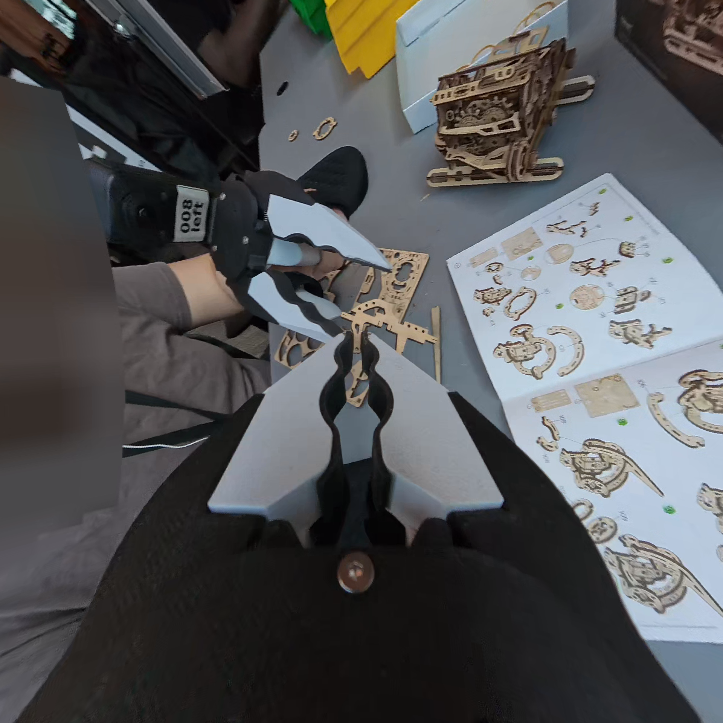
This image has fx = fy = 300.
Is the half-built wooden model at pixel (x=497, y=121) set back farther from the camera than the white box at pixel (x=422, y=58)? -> nope
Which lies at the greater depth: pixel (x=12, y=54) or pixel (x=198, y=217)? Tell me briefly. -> Pixel (x=12, y=54) is the more distant one.
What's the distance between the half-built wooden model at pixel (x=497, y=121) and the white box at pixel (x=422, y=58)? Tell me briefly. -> Close to 26.7 cm.
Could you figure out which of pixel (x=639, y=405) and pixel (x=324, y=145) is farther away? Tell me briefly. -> Probably pixel (x=324, y=145).
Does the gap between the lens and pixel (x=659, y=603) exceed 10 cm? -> yep
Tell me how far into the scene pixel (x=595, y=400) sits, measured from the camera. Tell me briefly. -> The depth is 20.8 cm.
